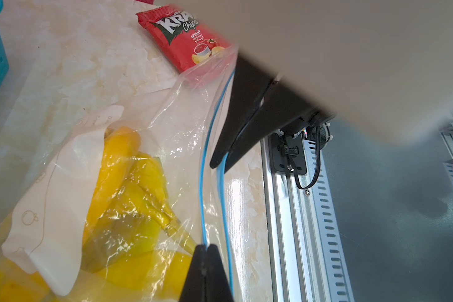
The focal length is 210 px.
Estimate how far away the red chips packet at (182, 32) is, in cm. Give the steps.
Real size ~ 14.9 cm
Opposite edges: (160, 7), (205, 58)
Apparent size = sqrt((205 - 160)**2 + (58 - 7)**2) = 68 px
Distance from the camera = focal length * real size / apparent size = 210 * 14.9 / 68 = 46.0 cm
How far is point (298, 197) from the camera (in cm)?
37.5
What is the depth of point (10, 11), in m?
0.39
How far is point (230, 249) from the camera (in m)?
0.31
